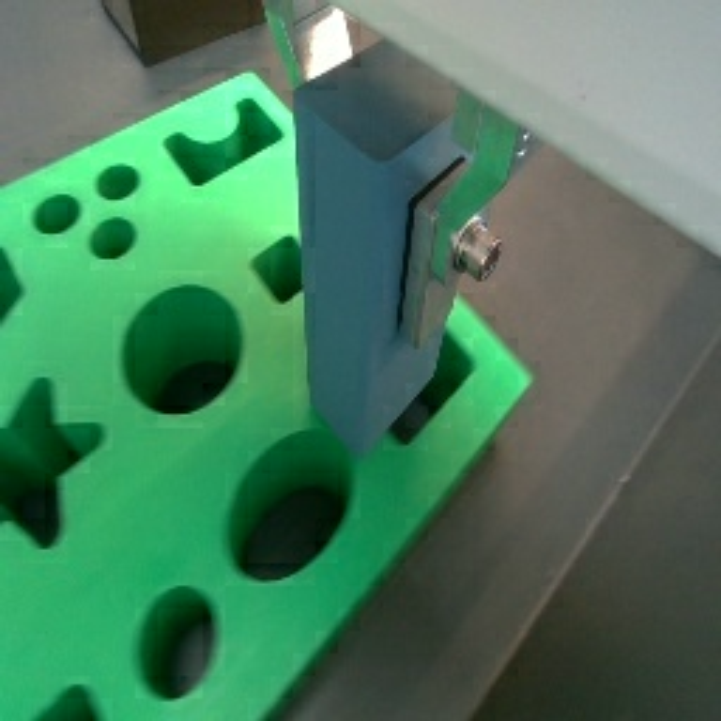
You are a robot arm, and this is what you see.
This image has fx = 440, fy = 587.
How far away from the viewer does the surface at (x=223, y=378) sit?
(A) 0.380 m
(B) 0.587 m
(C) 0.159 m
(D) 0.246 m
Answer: D
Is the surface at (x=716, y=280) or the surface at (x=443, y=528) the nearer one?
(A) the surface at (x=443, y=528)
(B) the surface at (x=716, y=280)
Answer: A
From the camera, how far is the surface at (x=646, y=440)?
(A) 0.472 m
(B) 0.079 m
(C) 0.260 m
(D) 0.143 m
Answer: C
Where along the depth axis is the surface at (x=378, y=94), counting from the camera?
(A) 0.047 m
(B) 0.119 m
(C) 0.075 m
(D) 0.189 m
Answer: B
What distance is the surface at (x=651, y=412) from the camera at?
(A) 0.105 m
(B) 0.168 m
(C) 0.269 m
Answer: C
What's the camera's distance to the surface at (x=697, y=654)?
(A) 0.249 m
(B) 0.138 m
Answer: B
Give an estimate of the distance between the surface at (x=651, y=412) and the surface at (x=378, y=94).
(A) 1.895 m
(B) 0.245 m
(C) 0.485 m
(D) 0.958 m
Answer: B
